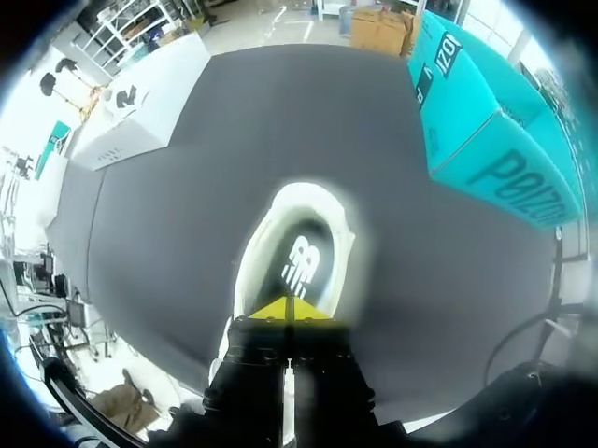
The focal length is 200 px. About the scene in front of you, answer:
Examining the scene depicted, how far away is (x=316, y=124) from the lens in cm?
25.1

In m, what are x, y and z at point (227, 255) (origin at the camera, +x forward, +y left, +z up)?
(0.237, 0.082, -0.038)

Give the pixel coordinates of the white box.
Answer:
[141,107]

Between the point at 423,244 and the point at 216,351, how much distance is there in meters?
0.309

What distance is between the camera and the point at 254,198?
0.244 meters

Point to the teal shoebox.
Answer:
(476,121)

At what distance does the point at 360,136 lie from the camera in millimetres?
240

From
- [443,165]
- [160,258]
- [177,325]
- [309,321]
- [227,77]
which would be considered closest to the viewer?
[309,321]

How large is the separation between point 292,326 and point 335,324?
21 mm

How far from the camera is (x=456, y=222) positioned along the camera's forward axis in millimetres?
202

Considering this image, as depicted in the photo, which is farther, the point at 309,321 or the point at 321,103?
the point at 321,103

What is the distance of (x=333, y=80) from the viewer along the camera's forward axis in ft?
0.864

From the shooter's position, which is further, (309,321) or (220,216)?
(220,216)

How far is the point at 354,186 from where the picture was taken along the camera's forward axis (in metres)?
0.230

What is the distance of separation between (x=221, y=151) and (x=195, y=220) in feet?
0.353

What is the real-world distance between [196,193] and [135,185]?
169 mm

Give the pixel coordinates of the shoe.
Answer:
[258,272]

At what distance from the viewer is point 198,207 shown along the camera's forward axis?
0.254 m

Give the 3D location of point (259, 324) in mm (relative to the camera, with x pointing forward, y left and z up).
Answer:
(83, 16, -46)

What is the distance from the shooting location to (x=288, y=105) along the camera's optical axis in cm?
26.3

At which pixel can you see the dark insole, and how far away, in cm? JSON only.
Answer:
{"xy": [301, 263], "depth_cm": 18.2}
